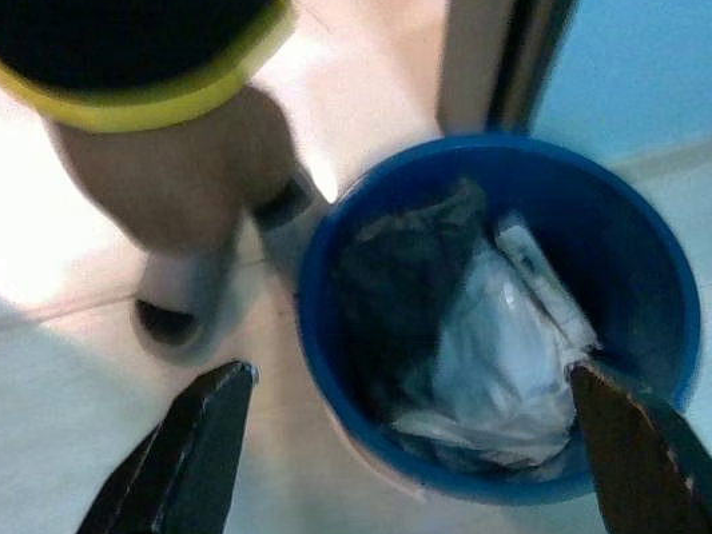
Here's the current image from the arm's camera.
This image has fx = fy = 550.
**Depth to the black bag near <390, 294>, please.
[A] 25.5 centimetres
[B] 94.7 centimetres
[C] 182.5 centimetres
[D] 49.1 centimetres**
D

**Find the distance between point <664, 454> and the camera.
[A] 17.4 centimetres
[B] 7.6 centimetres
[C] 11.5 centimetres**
B

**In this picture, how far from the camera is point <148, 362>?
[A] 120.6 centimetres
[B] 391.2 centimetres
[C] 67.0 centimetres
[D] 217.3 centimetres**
C

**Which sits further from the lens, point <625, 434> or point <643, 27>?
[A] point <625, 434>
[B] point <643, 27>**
B

